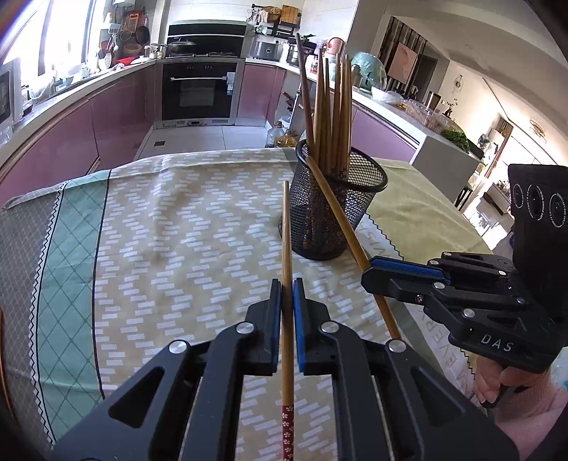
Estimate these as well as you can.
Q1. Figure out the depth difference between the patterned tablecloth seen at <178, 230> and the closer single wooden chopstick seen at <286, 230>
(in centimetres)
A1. roughly 5.9 cm

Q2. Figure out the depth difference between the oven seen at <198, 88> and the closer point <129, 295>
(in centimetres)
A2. roughly 160.5 cm

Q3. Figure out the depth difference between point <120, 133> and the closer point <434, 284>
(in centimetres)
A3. roughly 90.0 cm

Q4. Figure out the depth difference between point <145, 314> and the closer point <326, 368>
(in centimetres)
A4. roughly 7.7 cm

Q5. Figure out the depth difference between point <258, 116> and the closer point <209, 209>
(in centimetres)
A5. roughly 198.2 cm

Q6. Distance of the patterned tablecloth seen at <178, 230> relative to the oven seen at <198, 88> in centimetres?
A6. roughly 224.2 cm

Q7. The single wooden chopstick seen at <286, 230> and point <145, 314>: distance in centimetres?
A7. roughly 13.5 cm

